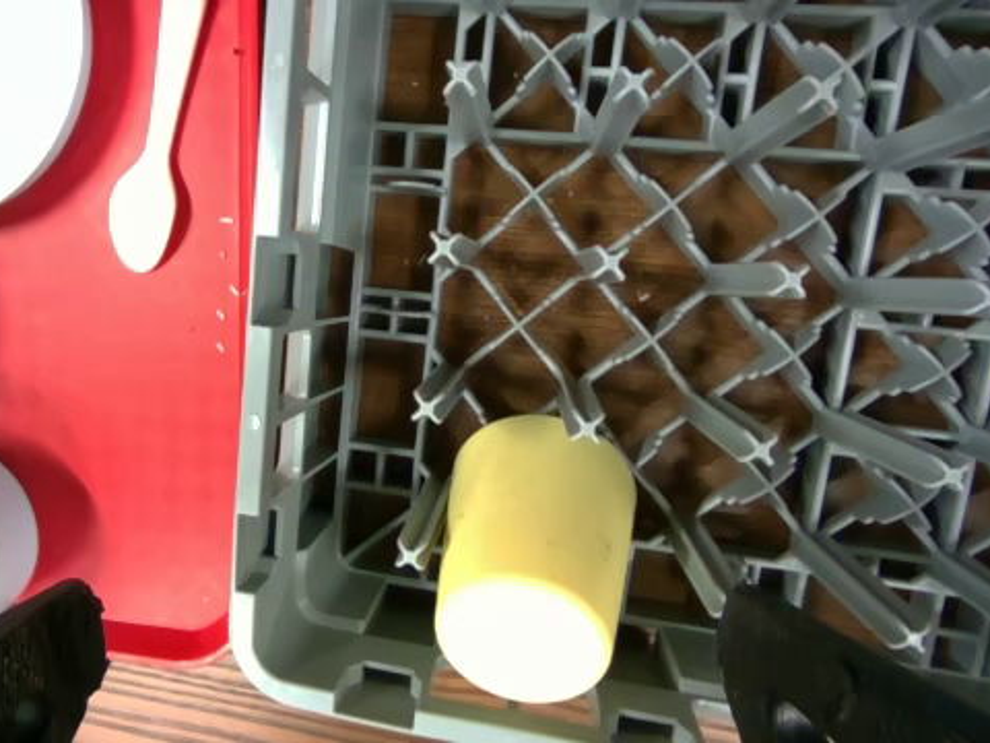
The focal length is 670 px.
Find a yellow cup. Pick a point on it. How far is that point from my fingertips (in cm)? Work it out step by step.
Where the fingertips would meet: pixel (406, 615), depth ≈ 9.5 cm
Yellow cup: pixel (541, 512), depth ≈ 21.9 cm
Ahead = object depth − fingertip depth = 21.9 − 9.5 = 12.4 cm
Right of the fingertips ≈ 4.4 cm
Down from the fingertips ≈ 1.2 cm
Total distance = √(ahead² + right² + down²) = √(12.4² + 4.4² + 1.2²) = 13.2 cm
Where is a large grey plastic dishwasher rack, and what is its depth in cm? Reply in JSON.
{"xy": [339, 657], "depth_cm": 25.6}
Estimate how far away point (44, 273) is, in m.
0.341
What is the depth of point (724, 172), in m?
0.275
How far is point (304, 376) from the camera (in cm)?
25.7
